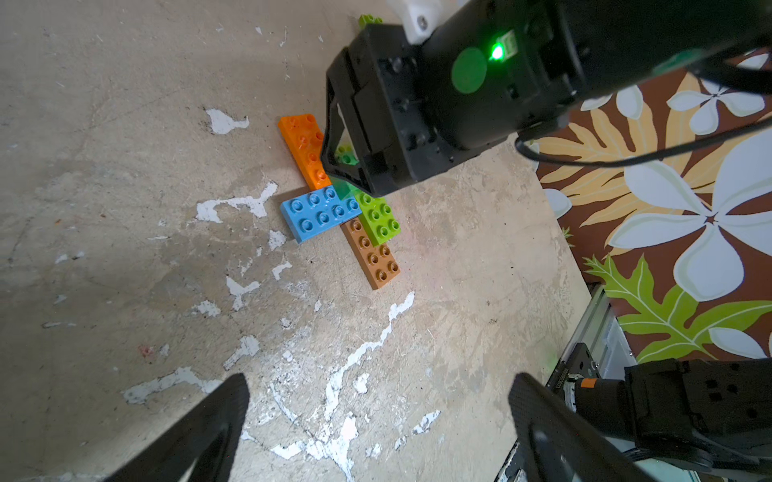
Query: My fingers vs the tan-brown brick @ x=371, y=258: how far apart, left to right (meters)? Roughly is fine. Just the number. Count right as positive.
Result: -0.01
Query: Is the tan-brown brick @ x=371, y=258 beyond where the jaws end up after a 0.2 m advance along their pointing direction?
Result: No.
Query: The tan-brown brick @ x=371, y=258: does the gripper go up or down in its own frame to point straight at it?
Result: down
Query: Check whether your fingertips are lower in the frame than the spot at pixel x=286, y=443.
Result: No.
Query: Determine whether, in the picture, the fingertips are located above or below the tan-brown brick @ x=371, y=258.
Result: Below.
